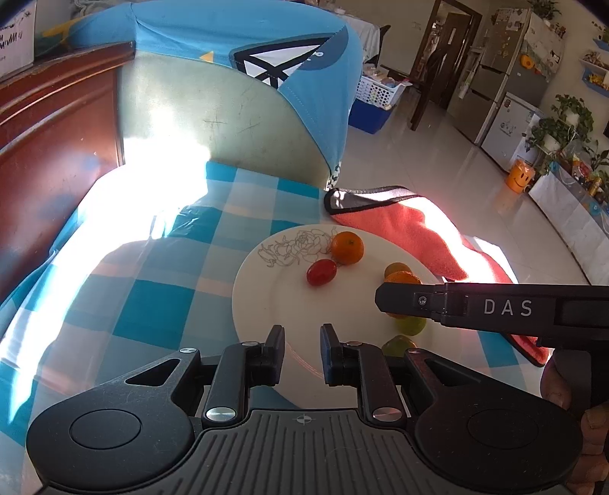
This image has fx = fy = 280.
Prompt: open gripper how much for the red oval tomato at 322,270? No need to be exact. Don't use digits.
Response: three centimetres

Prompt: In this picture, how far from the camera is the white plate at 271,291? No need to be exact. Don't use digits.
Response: twenty-three centimetres

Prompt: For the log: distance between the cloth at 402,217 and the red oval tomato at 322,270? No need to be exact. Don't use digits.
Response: fifteen centimetres

